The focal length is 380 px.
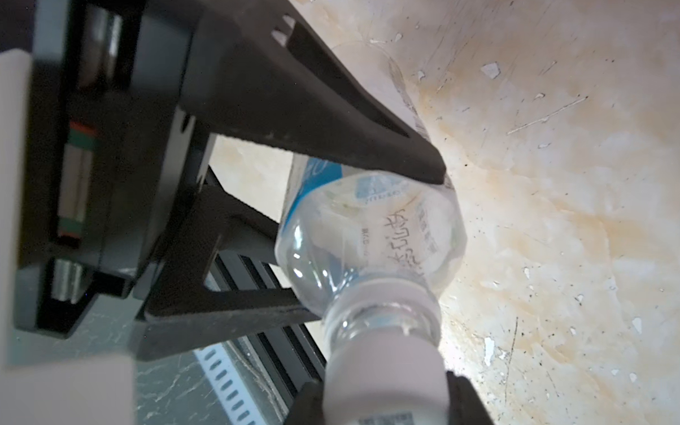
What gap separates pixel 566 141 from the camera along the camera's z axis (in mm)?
254

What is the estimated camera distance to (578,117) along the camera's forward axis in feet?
0.82

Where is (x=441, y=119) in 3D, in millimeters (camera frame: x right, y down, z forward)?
(82, -70, 292)

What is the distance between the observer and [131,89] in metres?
0.08

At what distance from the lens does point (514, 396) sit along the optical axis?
0.29 meters

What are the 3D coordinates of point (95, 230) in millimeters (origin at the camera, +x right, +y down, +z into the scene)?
(-59, 3, 100)

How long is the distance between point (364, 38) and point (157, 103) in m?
0.26

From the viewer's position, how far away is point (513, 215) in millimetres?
276

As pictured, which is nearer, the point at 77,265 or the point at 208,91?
the point at 208,91

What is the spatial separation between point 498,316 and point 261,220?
213mm

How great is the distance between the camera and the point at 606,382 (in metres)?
0.26

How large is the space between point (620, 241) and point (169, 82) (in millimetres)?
288

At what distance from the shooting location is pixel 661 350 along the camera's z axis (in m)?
0.24

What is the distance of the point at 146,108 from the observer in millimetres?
83

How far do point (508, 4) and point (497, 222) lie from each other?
15.3 centimetres

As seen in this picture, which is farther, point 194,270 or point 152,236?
point 194,270

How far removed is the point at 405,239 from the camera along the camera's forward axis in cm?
10.7

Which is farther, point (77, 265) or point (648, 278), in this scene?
point (648, 278)

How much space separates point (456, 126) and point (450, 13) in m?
0.08

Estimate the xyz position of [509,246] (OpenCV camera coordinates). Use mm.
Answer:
(130, 24, 280)

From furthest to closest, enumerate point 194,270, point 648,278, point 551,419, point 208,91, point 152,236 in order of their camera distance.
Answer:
point 551,419 > point 648,278 > point 194,270 > point 152,236 > point 208,91

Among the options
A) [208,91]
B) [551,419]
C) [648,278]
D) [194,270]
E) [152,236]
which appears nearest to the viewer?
[208,91]

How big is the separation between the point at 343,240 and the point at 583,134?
230mm
